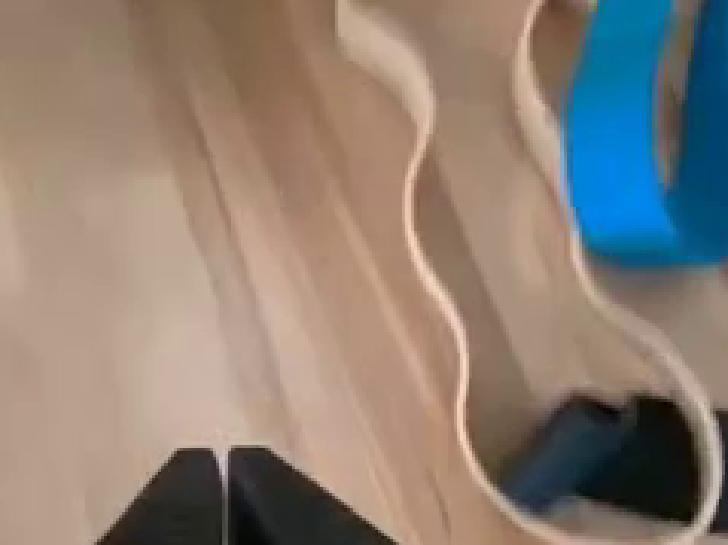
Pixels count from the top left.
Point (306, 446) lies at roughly 191 mm from the camera.
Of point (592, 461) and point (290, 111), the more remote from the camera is point (290, 111).
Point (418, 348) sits 200 mm from the camera.
